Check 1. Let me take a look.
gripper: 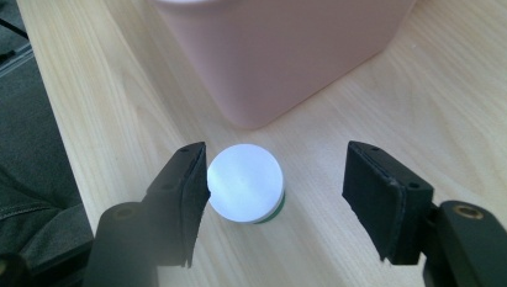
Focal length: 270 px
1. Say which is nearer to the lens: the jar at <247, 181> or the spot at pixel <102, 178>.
The jar at <247, 181>.
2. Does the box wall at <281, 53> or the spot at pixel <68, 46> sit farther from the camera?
The spot at pixel <68, 46>.
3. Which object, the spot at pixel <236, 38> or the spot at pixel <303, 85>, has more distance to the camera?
The spot at pixel <303, 85>.
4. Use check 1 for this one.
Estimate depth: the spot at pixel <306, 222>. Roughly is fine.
0.18 m.
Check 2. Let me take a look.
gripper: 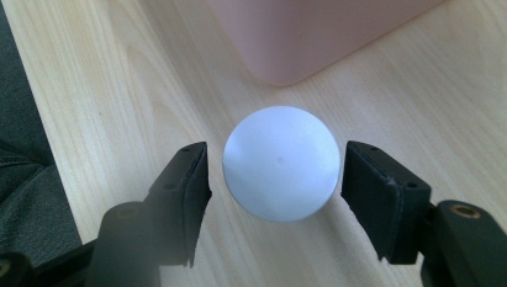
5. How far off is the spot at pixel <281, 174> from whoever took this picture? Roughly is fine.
0.09 m.
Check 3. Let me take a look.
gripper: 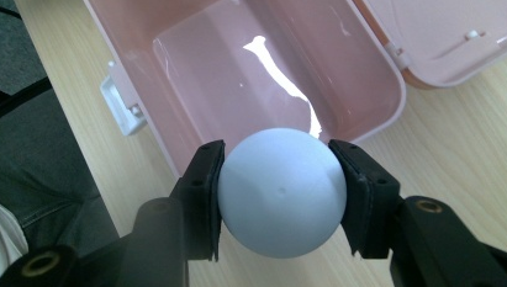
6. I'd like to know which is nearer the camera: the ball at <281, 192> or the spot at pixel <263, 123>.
The ball at <281, 192>.
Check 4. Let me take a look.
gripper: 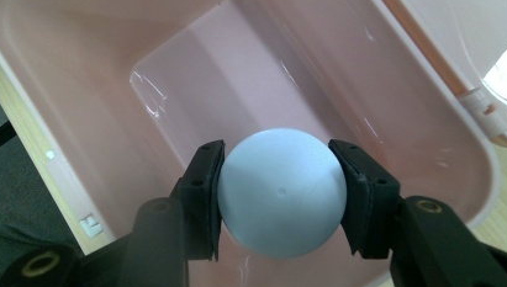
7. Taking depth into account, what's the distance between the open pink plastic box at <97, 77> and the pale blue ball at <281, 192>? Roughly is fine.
0.19 m.
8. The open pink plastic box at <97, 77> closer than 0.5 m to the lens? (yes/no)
Yes.
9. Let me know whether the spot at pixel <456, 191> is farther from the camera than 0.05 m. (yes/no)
Yes.
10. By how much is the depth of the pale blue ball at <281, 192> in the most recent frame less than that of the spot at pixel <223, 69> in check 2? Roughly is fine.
0.08 m.
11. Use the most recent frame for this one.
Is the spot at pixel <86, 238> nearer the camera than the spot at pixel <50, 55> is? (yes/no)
No.
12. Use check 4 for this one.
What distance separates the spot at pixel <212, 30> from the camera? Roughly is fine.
0.25 m.
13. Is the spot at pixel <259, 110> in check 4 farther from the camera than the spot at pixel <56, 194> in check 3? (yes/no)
No.
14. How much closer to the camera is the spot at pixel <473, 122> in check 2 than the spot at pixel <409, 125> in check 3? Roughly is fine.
0.15 m.
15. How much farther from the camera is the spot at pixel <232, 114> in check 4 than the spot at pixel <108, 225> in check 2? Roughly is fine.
0.18 m.
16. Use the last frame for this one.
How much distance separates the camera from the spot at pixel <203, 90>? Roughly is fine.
0.25 m.
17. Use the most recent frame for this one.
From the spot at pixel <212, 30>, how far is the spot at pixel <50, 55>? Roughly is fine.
0.13 m.
